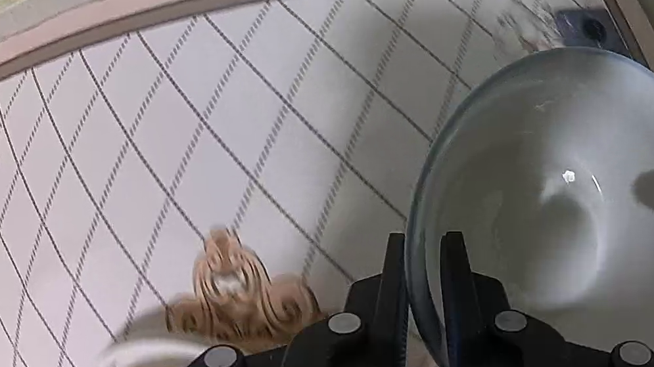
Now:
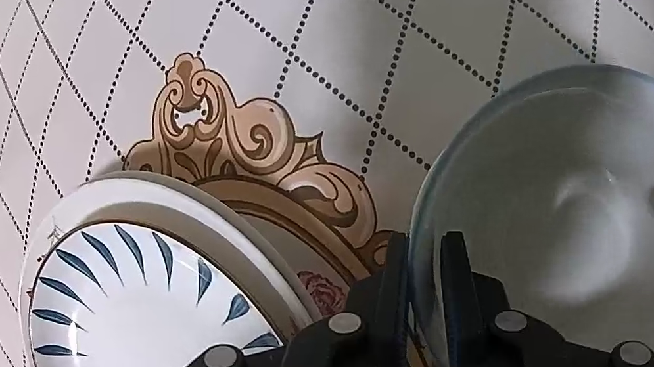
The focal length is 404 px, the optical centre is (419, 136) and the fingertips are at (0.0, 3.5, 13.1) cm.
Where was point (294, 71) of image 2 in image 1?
[318, 258]
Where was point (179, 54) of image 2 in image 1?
[216, 227]
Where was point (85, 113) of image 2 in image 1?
[124, 256]
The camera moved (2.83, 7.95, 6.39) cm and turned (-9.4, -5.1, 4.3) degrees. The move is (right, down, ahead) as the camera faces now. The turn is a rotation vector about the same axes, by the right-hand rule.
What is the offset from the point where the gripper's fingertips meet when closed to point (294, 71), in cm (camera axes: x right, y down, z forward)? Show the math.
Same point in image 1: (318, 258)
Lens distortion: too large to triangulate
Estimated depth ≈ 21.2 cm
Right of the camera ≈ -6.8 cm
Down from the camera ≈ -3.6 cm
From the fingertips = (right, down, depth) - fingertips = (-6.8, -3.6, 21.2) - (0.0, 3.5, 13.1) = (-6.8, -7.1, 8.1) cm
Between the fingers? no
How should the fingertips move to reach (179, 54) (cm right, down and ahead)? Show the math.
Same point in image 1: (216, 227)
Lens distortion: too large to triangulate
Estimated depth ≈ 20.7 cm
Right of the camera ≈ -14.3 cm
Down from the camera ≈ -4.9 cm
From the fingertips = (right, down, depth) - fingertips = (-14.3, -4.9, 20.7) - (0.0, 3.5, 13.1) = (-14.3, -8.4, 7.6) cm
Between the fingers? no
